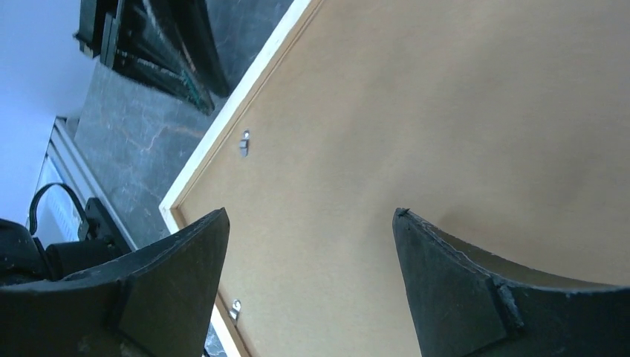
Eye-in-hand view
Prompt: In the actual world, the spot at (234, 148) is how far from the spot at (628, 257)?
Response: 256 millimetres.

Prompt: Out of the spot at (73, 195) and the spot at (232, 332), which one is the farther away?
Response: The spot at (73, 195).

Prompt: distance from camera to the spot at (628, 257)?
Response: 143 millimetres.

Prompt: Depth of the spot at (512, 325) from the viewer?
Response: 60 millimetres.

